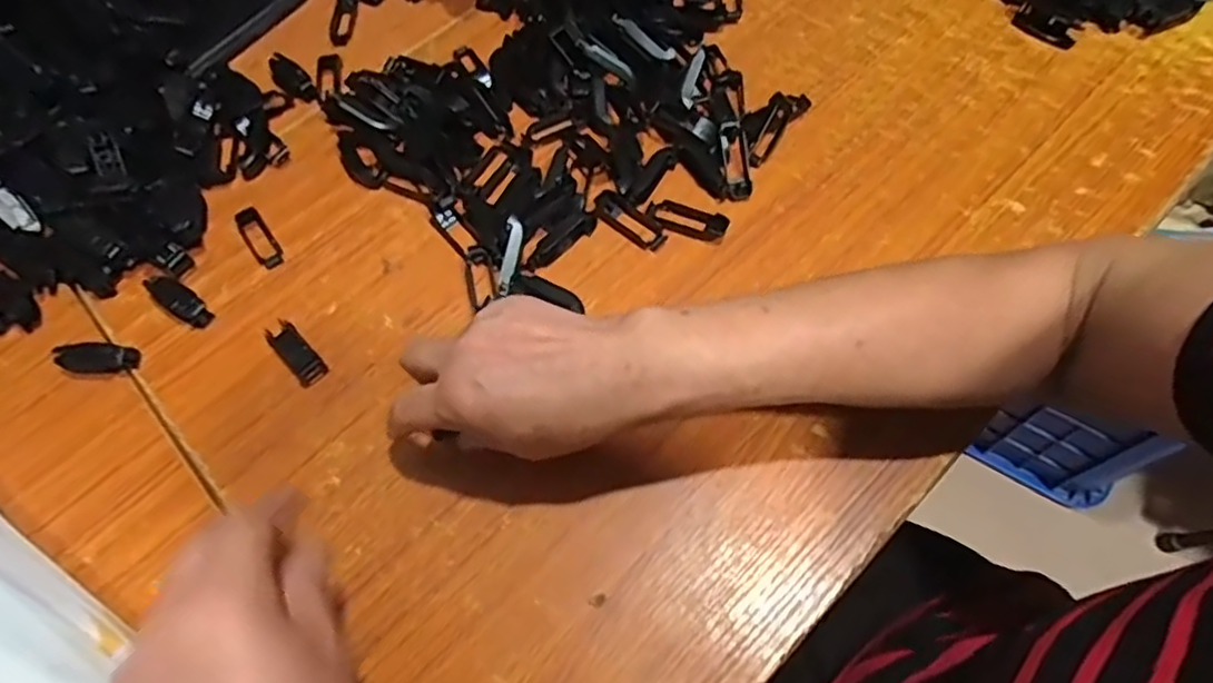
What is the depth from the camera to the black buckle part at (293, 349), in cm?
44.3
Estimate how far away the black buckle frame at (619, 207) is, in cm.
47.5
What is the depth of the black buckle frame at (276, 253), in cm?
48.8
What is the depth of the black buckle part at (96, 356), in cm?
44.4
